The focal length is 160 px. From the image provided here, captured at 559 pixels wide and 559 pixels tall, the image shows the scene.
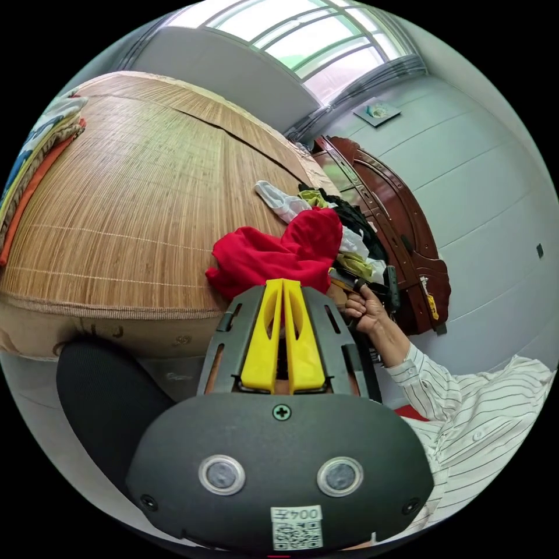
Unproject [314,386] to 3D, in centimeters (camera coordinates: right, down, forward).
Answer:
(1.4, 4.3, 6.1)

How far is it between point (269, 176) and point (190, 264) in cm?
62.7

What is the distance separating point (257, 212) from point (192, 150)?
0.315 metres

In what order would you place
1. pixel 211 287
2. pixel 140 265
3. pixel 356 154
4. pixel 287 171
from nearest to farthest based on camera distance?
pixel 140 265 → pixel 211 287 → pixel 287 171 → pixel 356 154

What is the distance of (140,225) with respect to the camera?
20.9 centimetres

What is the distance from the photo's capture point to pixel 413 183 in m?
1.168

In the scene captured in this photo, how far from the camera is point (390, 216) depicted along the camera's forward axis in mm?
1292

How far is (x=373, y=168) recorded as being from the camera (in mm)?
1417

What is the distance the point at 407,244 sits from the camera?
1.142 meters

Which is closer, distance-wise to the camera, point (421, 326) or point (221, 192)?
point (221, 192)

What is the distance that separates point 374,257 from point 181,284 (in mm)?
982

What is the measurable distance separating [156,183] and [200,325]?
0.322 m

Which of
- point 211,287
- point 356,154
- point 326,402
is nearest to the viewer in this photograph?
point 326,402

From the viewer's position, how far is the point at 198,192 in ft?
1.110

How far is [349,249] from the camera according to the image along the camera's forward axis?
68.9cm

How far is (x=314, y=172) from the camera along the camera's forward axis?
1.459m

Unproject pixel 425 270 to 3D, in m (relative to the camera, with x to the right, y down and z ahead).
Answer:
(1.223, -0.120, 1.072)

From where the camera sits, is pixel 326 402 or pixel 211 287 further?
pixel 211 287

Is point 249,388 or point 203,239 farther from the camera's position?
point 203,239

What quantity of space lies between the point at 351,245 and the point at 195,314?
2.198ft

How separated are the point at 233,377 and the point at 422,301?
1.450 m

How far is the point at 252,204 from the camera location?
475 mm

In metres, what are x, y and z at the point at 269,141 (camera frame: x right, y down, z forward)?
(-0.092, -1.061, 0.945)
